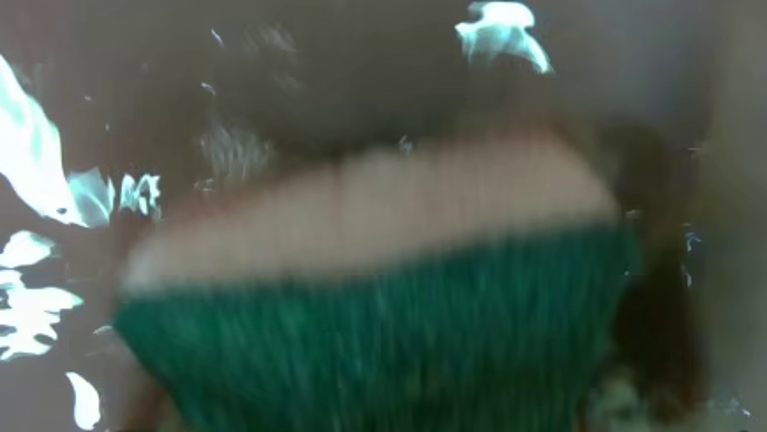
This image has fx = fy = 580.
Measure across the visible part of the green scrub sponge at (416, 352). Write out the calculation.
Actual size ≈ 6.7 cm
Endpoints: (133, 352), (605, 352)
Size in the image = 605 − 133 = 472 px
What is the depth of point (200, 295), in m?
0.075
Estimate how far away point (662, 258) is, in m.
0.088
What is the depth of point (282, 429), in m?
0.078
